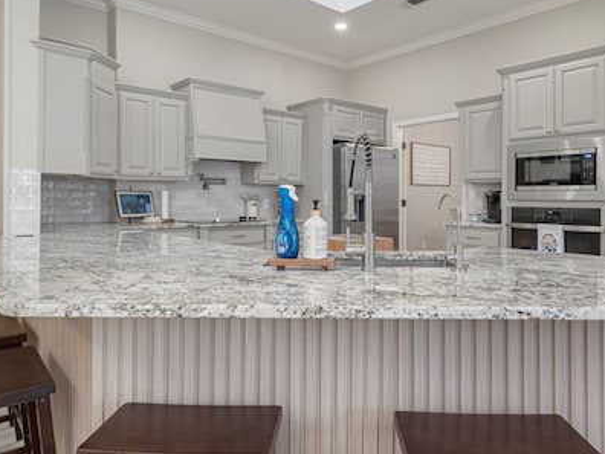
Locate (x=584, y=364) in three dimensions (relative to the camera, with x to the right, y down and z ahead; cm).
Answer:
(76, 36, 125)

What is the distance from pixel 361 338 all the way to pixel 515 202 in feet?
11.2

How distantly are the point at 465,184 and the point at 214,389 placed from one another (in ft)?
13.9

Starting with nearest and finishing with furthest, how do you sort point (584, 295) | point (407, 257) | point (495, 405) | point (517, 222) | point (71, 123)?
point (584, 295), point (495, 405), point (407, 257), point (71, 123), point (517, 222)

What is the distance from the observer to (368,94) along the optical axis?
618 centimetres

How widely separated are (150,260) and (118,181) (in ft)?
10.2

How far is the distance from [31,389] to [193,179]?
12.2 feet

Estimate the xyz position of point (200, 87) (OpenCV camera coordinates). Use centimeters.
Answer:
(-103, -143, 471)

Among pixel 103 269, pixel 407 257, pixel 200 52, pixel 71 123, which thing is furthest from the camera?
pixel 200 52

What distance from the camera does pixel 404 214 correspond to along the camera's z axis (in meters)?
5.97

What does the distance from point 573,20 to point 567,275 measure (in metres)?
3.87

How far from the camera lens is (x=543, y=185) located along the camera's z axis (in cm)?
395

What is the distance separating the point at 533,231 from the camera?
13.2 ft

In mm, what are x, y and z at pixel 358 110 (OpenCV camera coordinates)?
(691, -1438, 5632)

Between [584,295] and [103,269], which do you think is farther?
[103,269]

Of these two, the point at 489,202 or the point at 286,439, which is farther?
the point at 489,202

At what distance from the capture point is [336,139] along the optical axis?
5555 mm

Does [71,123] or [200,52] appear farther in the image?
[200,52]

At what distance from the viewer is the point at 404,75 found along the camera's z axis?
5704mm

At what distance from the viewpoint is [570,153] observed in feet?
12.2

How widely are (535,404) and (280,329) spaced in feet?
2.35

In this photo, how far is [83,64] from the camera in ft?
11.2

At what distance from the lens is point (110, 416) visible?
1294 mm
